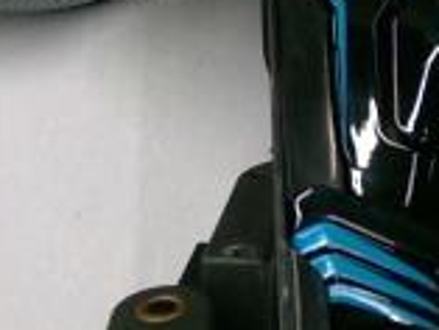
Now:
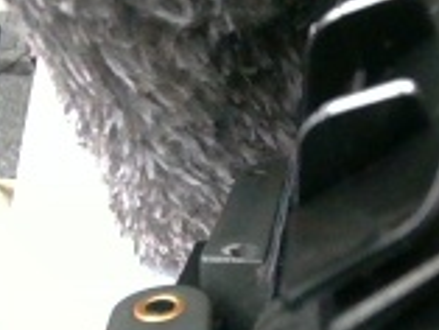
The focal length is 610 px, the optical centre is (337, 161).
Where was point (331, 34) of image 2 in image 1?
moved
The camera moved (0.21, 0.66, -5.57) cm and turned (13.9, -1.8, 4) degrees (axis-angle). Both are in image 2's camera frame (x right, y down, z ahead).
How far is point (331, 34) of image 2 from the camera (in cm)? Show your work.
In image 1: it moved, so can't triangulate
Estimated depth: about 6.9 cm
